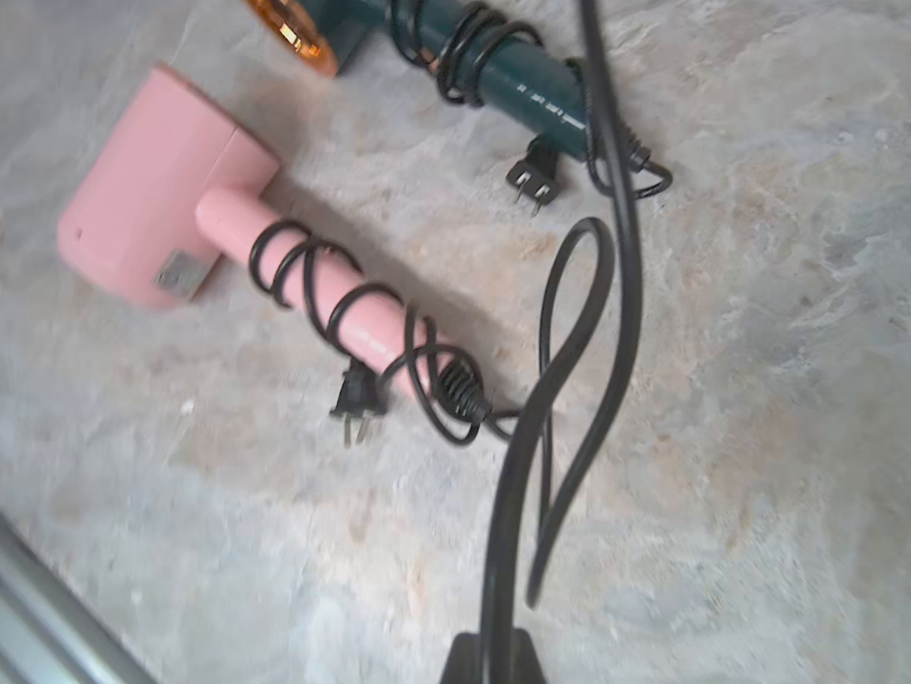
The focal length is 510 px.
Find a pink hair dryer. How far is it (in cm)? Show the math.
Pixel: (166, 208)
Edges: (102, 153), (470, 440)
Size in pixels = sqrt((470 - 102)^2 + (440 - 153)^2) = 467 px
Real size ≈ 24.7 cm
Distance from the camera = focal length * real size / size in pixels = 510 * 24.7 / 467 = 27.0 cm
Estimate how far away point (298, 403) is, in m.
0.305
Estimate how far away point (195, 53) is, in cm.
36.9
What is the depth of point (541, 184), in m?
0.277
